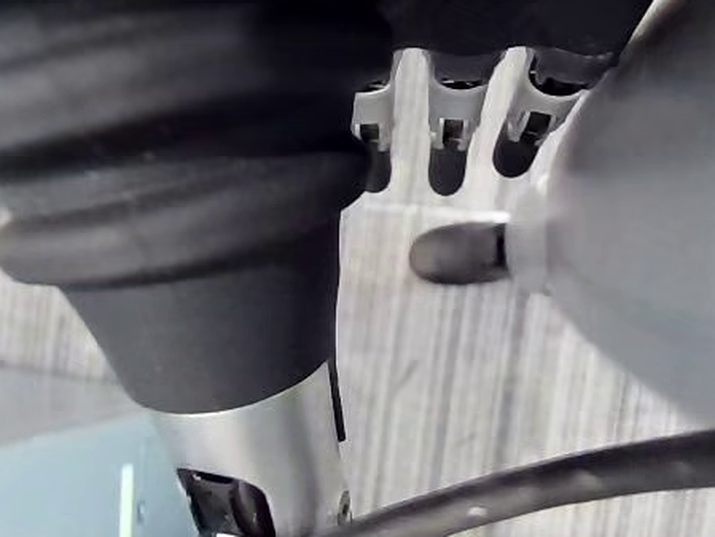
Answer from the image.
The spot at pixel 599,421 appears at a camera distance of 49.7 cm.
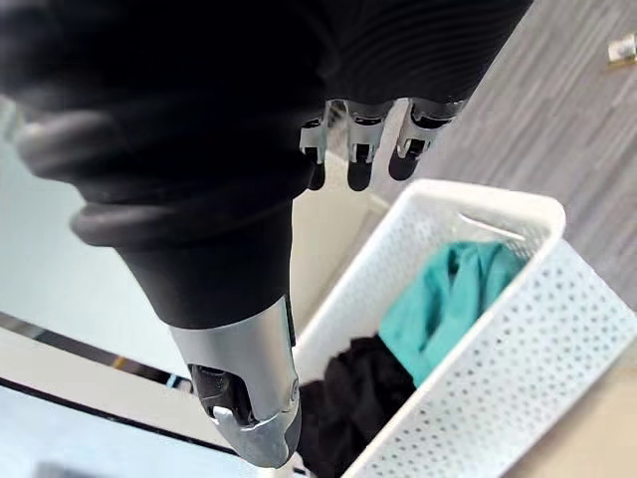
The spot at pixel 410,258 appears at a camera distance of 39.0 cm.
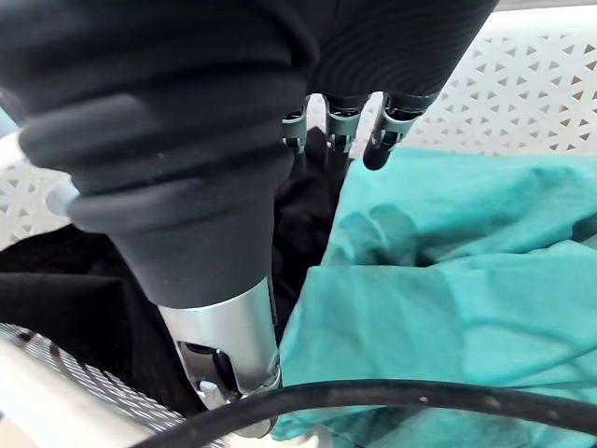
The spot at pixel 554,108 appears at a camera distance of 19.4 cm.
